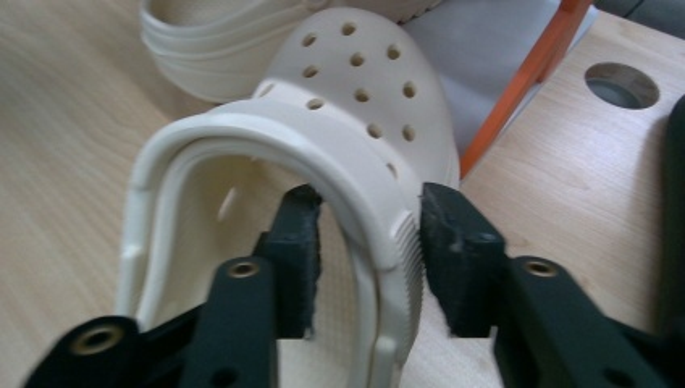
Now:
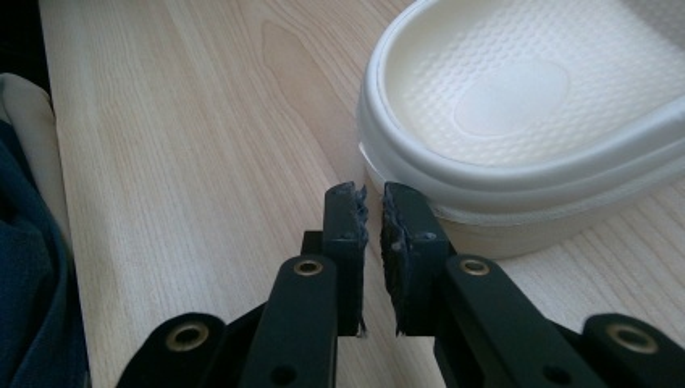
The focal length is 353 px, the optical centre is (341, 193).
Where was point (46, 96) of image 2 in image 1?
out of view
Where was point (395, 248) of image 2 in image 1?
on the gripper
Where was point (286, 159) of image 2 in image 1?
out of view
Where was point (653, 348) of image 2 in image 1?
on the gripper
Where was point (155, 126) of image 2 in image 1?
out of view
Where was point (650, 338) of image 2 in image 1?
on the gripper
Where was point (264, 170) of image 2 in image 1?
out of view
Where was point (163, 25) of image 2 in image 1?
out of view
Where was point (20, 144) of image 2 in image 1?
out of view
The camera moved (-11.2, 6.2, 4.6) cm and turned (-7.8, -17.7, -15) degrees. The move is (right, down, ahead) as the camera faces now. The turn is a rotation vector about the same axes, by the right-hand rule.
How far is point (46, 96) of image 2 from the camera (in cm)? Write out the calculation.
Match in image 1: out of view, so can't triangulate
Estimated depth ≈ 20.3 cm
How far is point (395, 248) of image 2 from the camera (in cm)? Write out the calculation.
Match in image 1: it moves with the camera, so can't triangulate
Estimated depth ≈ 8.2 cm
